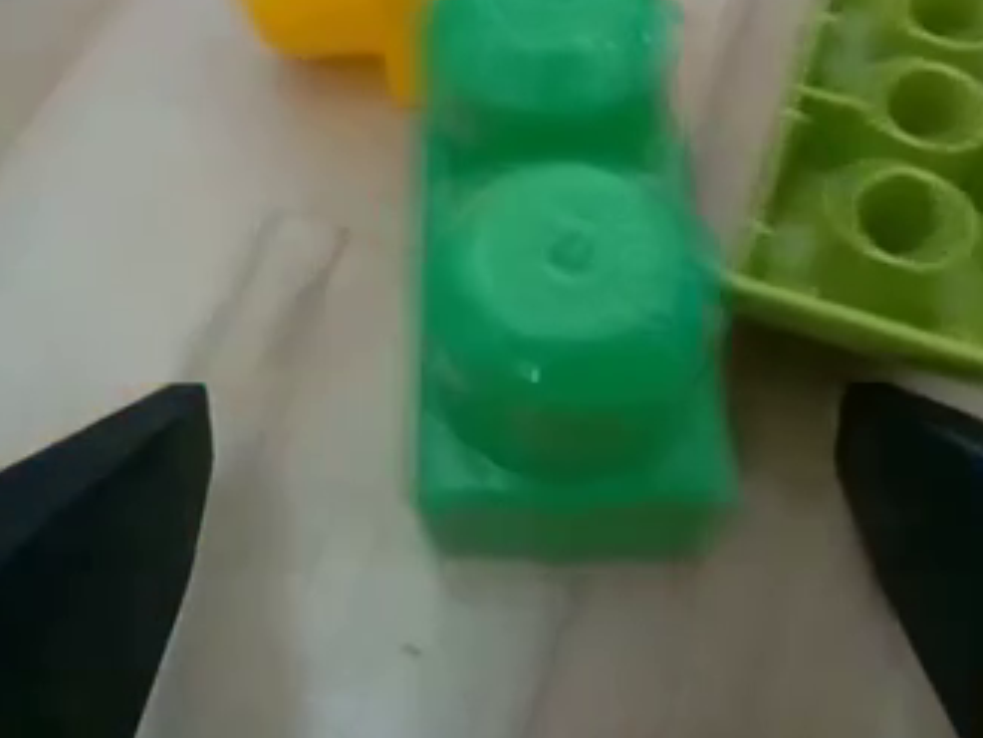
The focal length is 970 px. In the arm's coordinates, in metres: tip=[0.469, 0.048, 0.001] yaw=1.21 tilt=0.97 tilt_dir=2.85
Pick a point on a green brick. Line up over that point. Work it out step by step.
Green brick: at (566, 297)
Spot straight below the gripper: (541, 427)
Gap right in the picture ≈ 0.003 m
Gap up in the picture ≈ -0.002 m
Picture right, in the arm's axes = (cos(yaw), sin(yaw)) = (cos(1.21), sin(1.21)) = (0.353, 0.936)
Picture up, in the arm's axes = (-sin(yaw), cos(yaw)) = (-0.936, 0.353)
Move = gap right × picture right + gap up × picture up = 0.003 × (0.353, 0.936) + (-0.002) × (-0.936, 0.353) = (0.003, 0.002) m
Target = tip + move = (0.469, 0.048) + (0.003, 0.002) = (0.472, 0.050) m
Length of the move = √(0.003² + 0.002²) = 0.004 m
Lined up before moving (within 0.02 m)? 0.004 < 0.02, so yes
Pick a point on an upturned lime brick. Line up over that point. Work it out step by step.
Upturned lime brick: at (924, 135)
Spot straight below the gripper: (541, 427)
Gap right in the picture ≈ 0.046 m
Gap up in the picture ≈ 0.029 m
Picture right, in the arm's axes = (cos(yaw), sin(yaw)) = (cos(1.21), sin(1.21)) = (0.353, 0.936)
Picture up, in the arm's axes = (-sin(yaw), cos(yaw)) = (-0.936, 0.353)
Move = gap right × picture right + gap up × picture up = 0.046 × (0.353, 0.936) + 0.029 × (-0.936, 0.353) = (-0.011, 0.053) m
Target = tip + move = (0.469, 0.048) + (-0.011, 0.053) = (0.458, 0.101) m
Length of the move = √((-0.011)² + 0.053²) = 0.054 m
Lined up before moving (within 0.02 m)? 0.054 ≥ 0.02, so no
